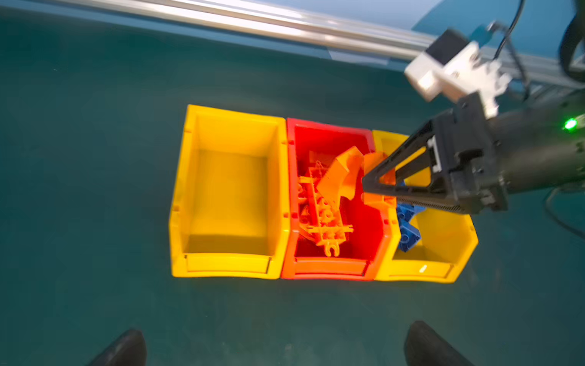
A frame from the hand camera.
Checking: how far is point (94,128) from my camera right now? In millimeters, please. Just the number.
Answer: 330
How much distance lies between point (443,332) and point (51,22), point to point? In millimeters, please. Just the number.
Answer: 713
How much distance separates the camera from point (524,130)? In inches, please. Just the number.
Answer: 7.3
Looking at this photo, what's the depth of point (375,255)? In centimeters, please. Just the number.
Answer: 31.0
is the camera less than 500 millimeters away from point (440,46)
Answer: Yes.
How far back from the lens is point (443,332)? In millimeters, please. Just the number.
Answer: 365
